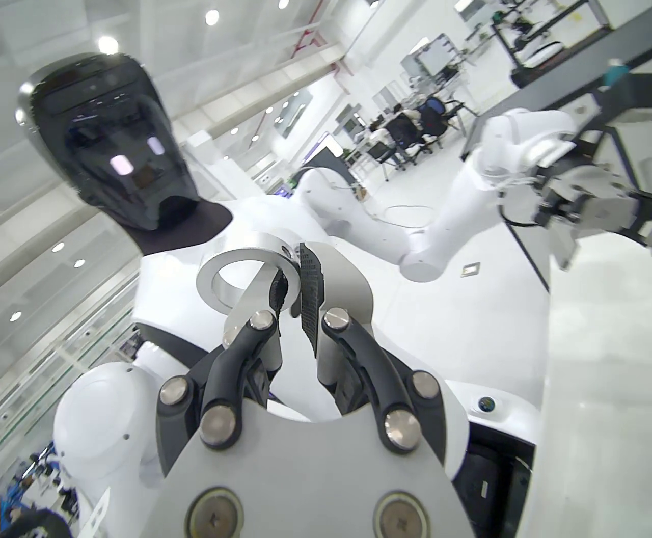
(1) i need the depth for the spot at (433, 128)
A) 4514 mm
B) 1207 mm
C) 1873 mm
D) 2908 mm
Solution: D
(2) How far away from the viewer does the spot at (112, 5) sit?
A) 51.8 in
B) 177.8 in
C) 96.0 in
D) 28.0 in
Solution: C
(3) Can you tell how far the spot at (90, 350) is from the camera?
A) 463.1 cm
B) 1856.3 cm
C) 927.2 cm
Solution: A
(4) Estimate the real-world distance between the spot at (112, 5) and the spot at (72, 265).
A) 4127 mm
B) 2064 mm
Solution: A
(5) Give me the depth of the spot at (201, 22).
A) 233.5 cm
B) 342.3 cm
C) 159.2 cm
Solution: B
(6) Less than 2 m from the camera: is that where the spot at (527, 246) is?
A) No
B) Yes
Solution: B
